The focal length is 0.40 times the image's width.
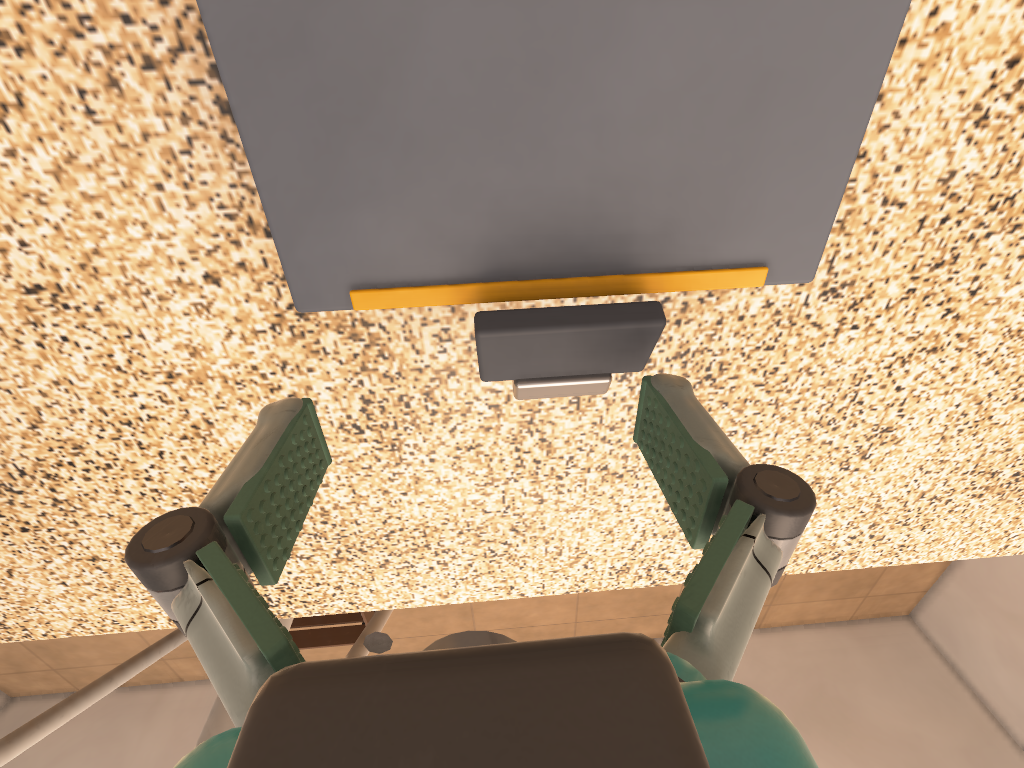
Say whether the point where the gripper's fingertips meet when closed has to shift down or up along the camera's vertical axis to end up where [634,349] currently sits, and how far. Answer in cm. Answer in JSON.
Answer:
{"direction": "up", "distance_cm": 2.2}

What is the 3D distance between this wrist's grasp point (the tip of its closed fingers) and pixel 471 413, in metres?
0.10

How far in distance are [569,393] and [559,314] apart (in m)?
0.04

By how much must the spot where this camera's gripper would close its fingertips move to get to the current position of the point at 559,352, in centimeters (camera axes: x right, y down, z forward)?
(2.5, -2.1, 0.8)

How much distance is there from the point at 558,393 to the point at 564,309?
37 mm

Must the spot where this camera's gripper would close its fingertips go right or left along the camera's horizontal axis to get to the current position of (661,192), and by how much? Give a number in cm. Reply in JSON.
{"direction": "right", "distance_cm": 5.5}

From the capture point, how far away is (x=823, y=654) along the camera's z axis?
6.578 feet

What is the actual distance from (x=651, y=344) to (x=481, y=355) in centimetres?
5.6

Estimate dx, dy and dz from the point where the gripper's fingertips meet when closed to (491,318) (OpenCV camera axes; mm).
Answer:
(3, -30, -1)

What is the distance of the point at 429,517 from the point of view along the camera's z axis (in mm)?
282

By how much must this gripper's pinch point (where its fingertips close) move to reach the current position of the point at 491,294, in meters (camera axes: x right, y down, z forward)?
(0.002, -0.040, 0.010)

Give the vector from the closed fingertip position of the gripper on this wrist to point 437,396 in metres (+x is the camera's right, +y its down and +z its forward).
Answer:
(-0.030, -0.004, 0.096)

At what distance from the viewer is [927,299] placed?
0.22 meters

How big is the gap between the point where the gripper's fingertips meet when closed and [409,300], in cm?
4.6

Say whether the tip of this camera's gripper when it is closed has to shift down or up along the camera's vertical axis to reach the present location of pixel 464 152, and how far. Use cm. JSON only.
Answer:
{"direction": "up", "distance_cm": 7.6}

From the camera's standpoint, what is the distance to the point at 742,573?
0.08 metres

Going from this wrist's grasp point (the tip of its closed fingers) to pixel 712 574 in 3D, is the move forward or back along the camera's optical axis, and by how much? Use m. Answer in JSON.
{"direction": "back", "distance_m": 0.060}

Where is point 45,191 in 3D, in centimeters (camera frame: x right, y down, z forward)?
(-17.9, -7.4, 16.8)

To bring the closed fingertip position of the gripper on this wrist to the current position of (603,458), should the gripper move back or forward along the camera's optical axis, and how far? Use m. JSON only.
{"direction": "forward", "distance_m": 0.129}

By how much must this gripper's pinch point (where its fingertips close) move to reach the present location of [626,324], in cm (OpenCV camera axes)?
(4.4, -2.9, -0.1)
